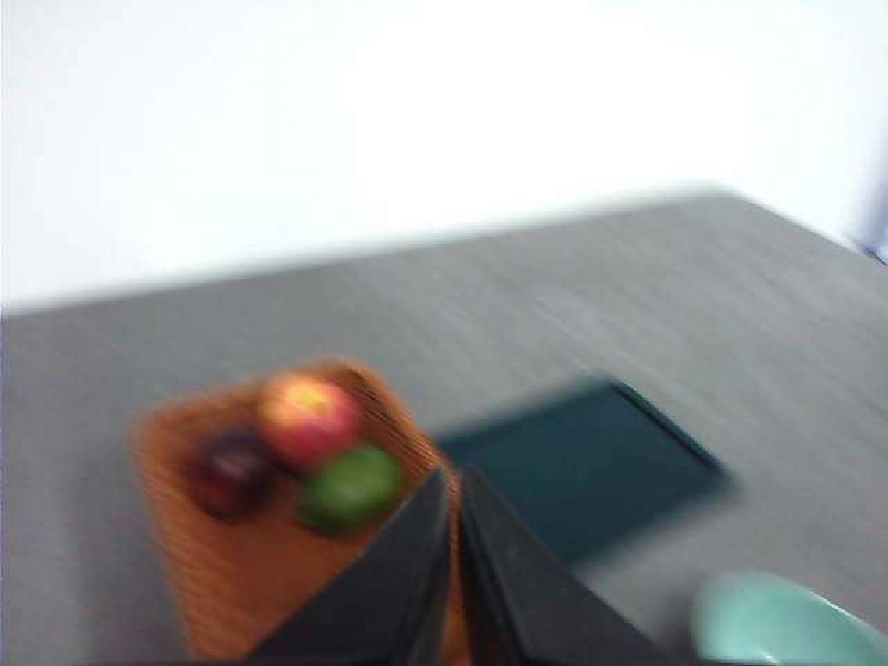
### Would a gripper starting at the left edge of the image have less or more risk of hitting the red apple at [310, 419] than one at the right edge?
more

### A person stands in front of the camera, facing it. Which of their hands, right or left, is nearer to the red apple?
right

### Where would you grab the glossy dark purple fruit at [232, 468], its right or left side, to pull it in toward the middle of the image?
right

